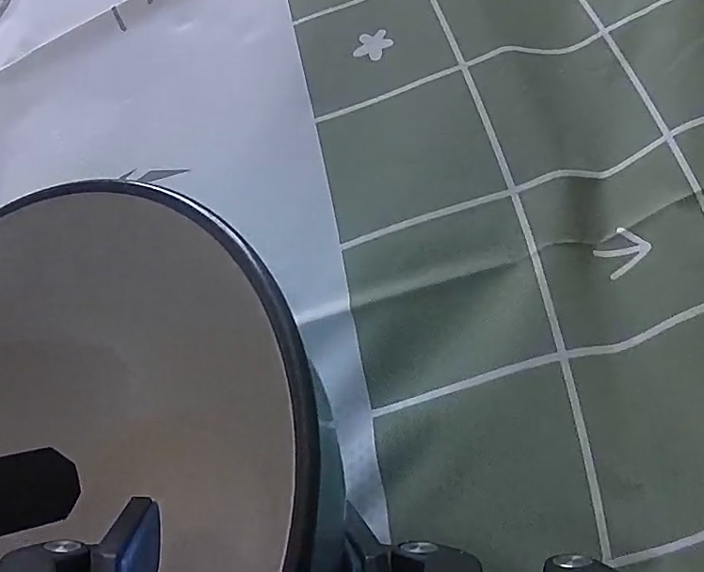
Compared with point (376, 75), point (152, 87) is farther from the lens by 0.039 metres.
The distance between the lens and point (12, 507) is 0.130 metres.
The z-distance from the camera to point (60, 366) is 0.155 metres.
